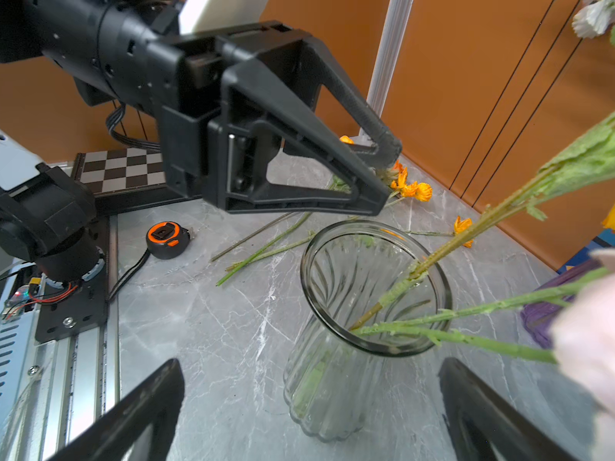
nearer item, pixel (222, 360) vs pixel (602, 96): pixel (222, 360)
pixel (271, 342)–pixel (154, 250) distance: 22.6 centimetres
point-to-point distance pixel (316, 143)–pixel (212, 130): 4.4 centimetres
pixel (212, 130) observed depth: 10.8 centimetres
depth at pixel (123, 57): 12.8 centimetres
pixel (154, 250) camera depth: 40.6 centimetres
